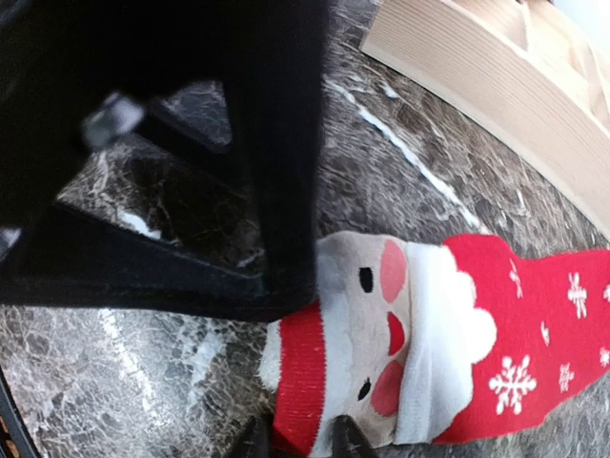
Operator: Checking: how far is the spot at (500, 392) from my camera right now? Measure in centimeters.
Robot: about 10.7 centimeters
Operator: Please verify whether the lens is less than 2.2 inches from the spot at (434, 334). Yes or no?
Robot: no
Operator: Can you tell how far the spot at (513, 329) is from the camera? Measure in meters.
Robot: about 0.114 meters
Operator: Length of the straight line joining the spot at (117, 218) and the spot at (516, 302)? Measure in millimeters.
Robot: about 156 millimeters
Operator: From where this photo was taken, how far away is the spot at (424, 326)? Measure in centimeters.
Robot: about 9.7 centimeters
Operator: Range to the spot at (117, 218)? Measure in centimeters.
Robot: about 8.9 centimeters
